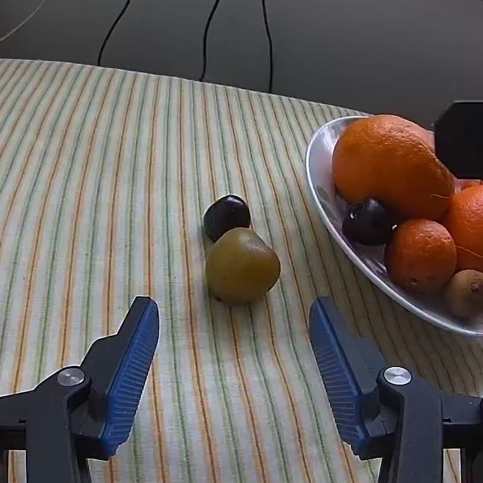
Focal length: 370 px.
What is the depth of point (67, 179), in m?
0.19
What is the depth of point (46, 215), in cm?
17.1
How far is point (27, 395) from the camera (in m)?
0.07
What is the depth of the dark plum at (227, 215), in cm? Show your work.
Real span ≈ 2.5 cm
Edge pixels: (203, 227), (248, 206)
Span in pixels = √((248 - 203)² + (227 - 206)²) = 50 px
Distance from the camera = focal length · real span / span in pixels = 370 · 2.5 / 50 = 18.5 cm
